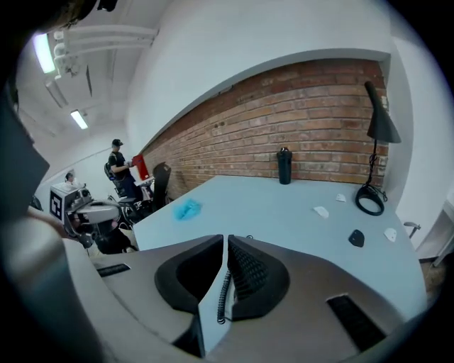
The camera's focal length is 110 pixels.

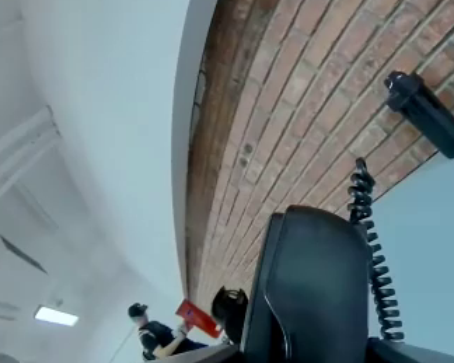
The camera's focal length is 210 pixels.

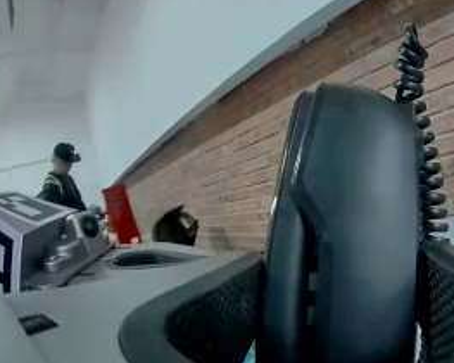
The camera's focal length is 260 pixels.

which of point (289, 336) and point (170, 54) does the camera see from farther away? point (170, 54)
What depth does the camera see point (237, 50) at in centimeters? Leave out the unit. 86.5
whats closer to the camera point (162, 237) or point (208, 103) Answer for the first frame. point (162, 237)
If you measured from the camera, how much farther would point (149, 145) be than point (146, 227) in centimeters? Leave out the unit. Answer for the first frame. 159.6
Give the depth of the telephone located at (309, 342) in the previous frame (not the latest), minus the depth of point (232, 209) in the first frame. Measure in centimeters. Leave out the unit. -42.3
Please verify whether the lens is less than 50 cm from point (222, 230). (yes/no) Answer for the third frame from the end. Yes.
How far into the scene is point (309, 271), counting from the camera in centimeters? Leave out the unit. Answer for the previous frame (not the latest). 9.2
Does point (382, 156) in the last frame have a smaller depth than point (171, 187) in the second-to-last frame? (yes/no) Yes.
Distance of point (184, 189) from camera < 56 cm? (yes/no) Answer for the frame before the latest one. No.
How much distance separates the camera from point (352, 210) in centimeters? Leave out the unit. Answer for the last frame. 9.7
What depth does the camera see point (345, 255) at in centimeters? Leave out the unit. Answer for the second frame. 8.9
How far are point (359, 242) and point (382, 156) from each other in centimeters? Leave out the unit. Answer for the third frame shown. 3.7
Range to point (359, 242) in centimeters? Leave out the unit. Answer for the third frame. 9.5
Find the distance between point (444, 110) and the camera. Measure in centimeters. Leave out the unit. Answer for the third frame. 46.9
